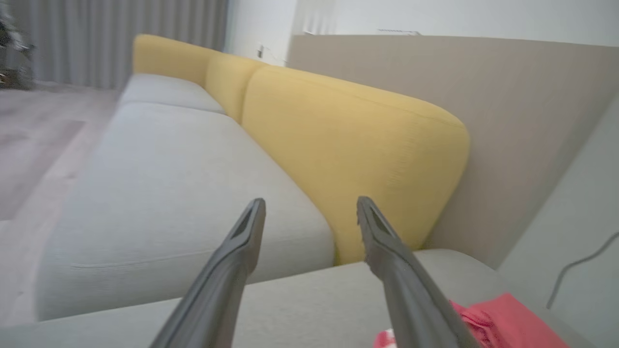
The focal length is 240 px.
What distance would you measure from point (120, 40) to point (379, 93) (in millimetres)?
3254

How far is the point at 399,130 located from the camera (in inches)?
20.75

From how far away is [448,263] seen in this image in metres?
0.538

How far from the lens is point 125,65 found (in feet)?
8.646

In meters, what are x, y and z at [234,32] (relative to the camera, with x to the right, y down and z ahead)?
(-0.855, -1.739, 2.644)

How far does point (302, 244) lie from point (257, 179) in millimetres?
245

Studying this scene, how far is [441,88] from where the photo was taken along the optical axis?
730mm

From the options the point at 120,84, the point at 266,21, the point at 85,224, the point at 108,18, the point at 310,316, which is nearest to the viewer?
the point at 310,316

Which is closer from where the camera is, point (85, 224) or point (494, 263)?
point (85, 224)

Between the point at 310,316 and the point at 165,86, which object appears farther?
the point at 165,86

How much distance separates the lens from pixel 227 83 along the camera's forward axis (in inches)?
63.94

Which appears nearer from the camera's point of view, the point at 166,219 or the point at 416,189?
the point at 166,219

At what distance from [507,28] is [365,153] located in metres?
0.727

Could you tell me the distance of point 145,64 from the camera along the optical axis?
211.3cm

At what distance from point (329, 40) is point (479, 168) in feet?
3.235

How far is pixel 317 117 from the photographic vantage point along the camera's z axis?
0.750 meters

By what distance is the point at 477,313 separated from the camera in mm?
312

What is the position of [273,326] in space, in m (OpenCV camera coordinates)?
(-0.044, 0.174, 0.288)

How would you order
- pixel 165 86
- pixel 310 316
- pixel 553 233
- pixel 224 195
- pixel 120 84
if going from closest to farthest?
1. pixel 310 316
2. pixel 224 195
3. pixel 553 233
4. pixel 165 86
5. pixel 120 84

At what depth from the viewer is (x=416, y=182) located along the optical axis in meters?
0.556

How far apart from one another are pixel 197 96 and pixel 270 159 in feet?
3.583

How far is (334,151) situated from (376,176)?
0.165 meters

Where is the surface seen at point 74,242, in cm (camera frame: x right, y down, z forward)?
(-37.2, 9.1, 35.7)
